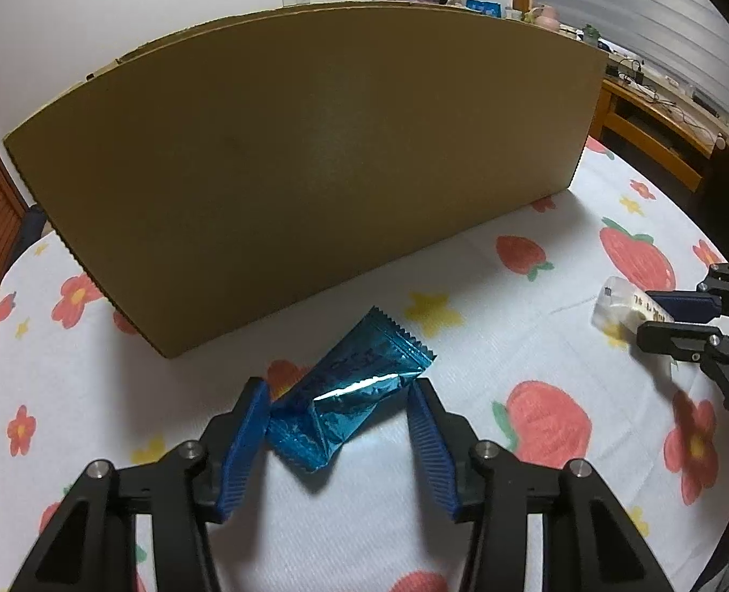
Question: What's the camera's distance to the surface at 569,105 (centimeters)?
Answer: I'd say 14.6 centimeters.

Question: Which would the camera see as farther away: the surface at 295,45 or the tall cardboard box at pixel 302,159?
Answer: The tall cardboard box at pixel 302,159 is farther.

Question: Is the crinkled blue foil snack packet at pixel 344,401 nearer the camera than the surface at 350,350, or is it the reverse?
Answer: The crinkled blue foil snack packet at pixel 344,401 is in front.

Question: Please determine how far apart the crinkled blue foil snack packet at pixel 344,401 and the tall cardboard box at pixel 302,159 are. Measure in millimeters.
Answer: My estimate is 82 millimeters.

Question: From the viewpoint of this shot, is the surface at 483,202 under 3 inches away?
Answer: No

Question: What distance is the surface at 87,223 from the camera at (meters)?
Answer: Maybe 0.071 meters.

